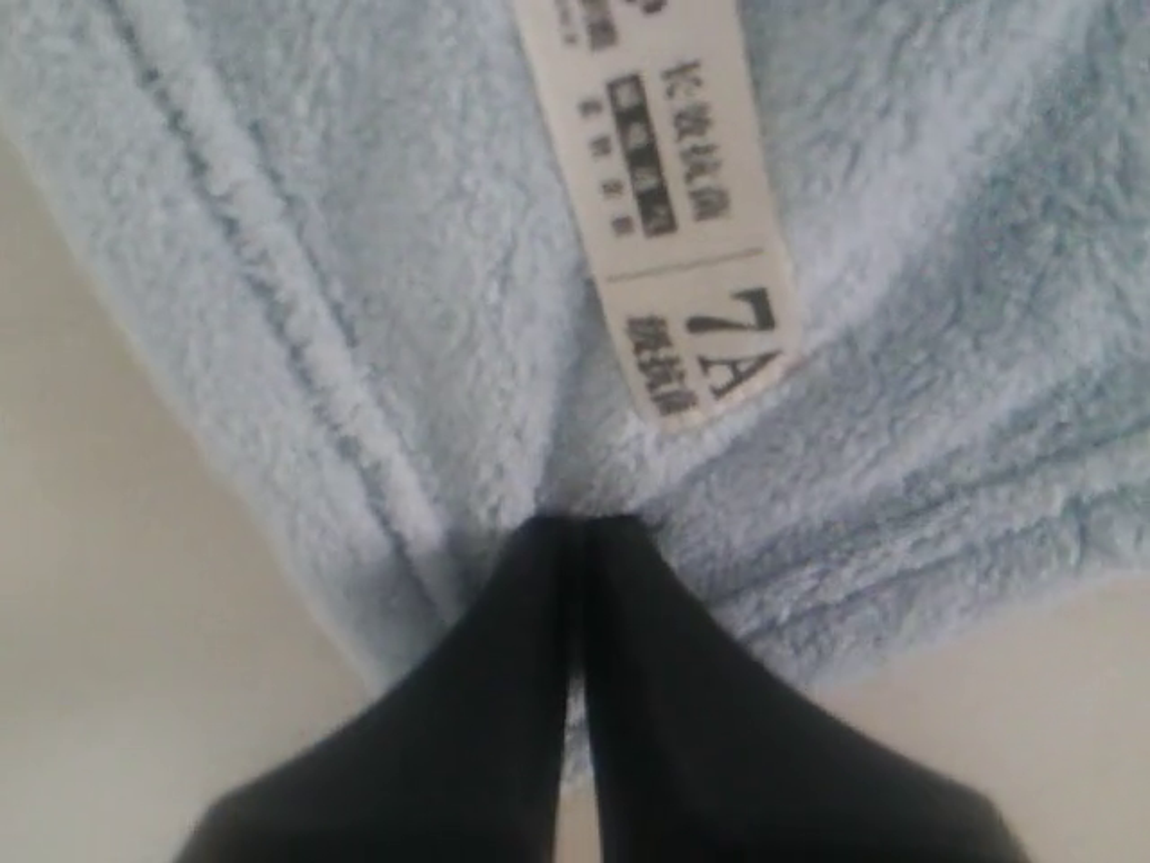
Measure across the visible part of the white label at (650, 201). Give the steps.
Real span ≈ 2.0 cm
Edge pixels: (576, 220), (765, 173)
Span in the image = √((765 − 576)² + (220 − 173)²) = 195 px
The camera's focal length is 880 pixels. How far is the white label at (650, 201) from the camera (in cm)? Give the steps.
Distance = focal length × real span ÷ span in the image = 880 × 2.0 ÷ 195 = 9.0 cm
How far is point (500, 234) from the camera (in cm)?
9.7
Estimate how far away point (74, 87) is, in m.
0.090
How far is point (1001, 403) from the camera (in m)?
0.103
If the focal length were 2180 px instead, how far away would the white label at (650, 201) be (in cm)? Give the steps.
Distance = focal length × real span ÷ span in the image = 2180 × 2.0 ÷ 195 = 22.4 cm
